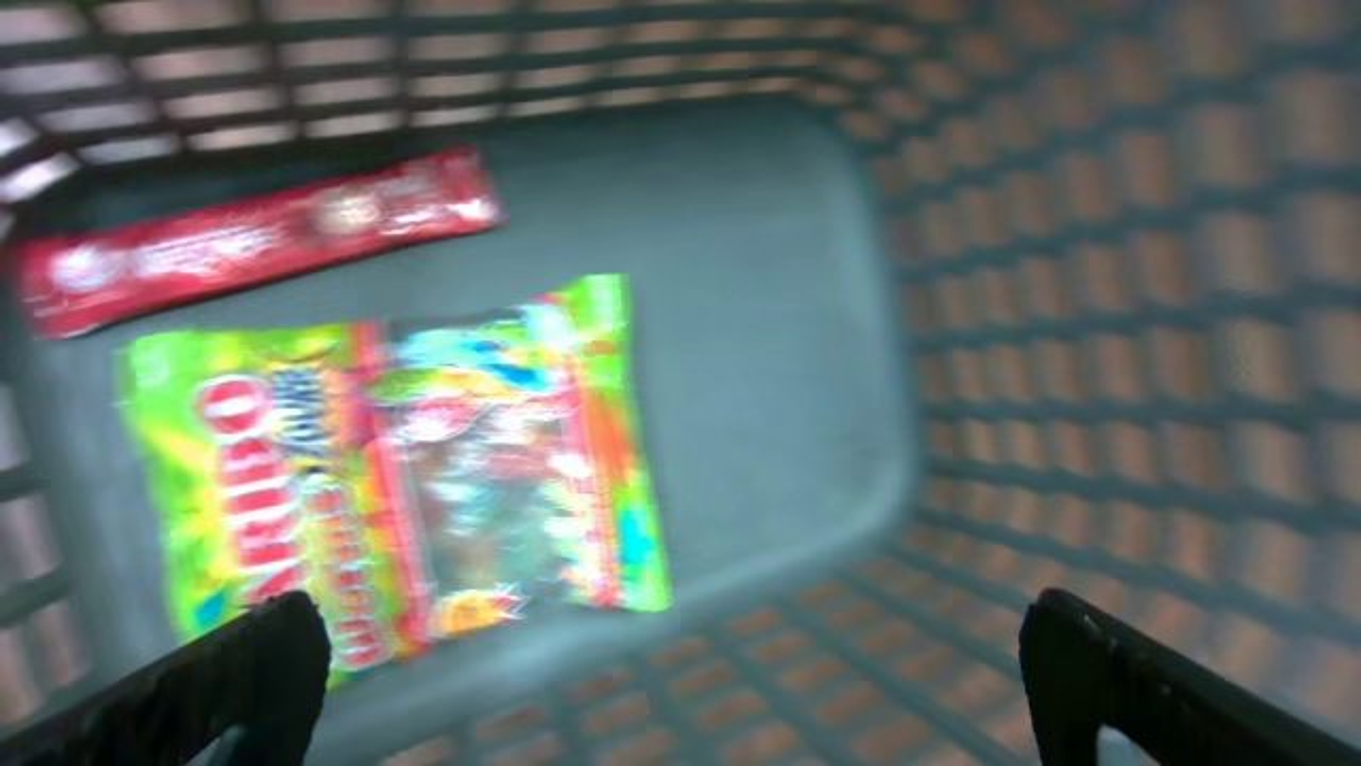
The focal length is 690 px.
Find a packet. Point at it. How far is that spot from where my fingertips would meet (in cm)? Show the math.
Where the fingertips would meet: pixel (675, 629), depth ~ 9.5 cm
Packet: pixel (277, 486), depth ~ 24.3 cm
Ahead = object depth - fingertip depth = 24.3 - 9.5 = 14.8 cm
Right of the fingertips ~ -14.3 cm
Down from the fingertips ~ 0.2 cm
Distance = sqrt(ahead**2 + right**2 + down**2) = sqrt(14.8**2 + (-14.3)**2 + 0.2**2) = 20.6 cm
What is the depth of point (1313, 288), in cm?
19.8
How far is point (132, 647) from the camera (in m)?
0.241
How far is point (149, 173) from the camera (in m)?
0.238
